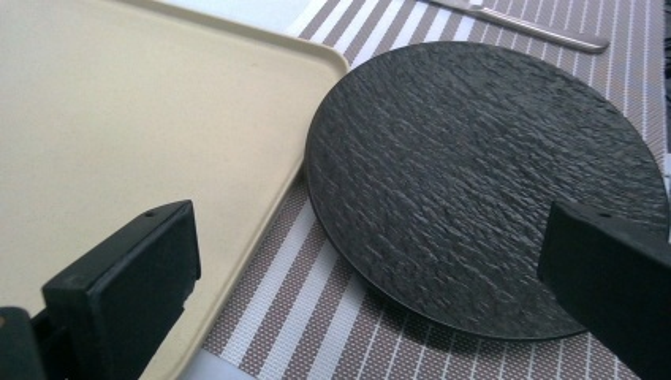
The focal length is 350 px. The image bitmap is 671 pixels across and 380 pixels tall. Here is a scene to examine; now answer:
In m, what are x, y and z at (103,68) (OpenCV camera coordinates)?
(-0.193, -0.101, 0.285)

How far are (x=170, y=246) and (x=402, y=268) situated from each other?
13.1cm

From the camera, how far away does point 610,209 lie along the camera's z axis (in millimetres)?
199

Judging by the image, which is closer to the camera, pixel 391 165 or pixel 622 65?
pixel 391 165

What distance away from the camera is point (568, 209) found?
0.272ft

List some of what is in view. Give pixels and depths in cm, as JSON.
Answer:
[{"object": "dark round plate", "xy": [483, 182], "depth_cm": 21.4}]

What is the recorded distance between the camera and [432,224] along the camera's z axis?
200 millimetres

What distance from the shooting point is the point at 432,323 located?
16.8 cm

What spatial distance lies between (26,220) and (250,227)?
0.144 metres

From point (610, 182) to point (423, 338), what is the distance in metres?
0.148

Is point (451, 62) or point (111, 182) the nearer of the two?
point (111, 182)

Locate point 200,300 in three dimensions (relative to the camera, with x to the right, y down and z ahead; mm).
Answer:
(-75, 61, 190)

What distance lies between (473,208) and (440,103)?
8.1 cm

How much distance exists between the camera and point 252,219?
216 millimetres

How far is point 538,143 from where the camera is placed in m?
0.225

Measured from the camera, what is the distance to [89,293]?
54mm

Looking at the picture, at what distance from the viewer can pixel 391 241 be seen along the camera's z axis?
0.627 feet

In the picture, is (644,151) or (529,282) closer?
(529,282)
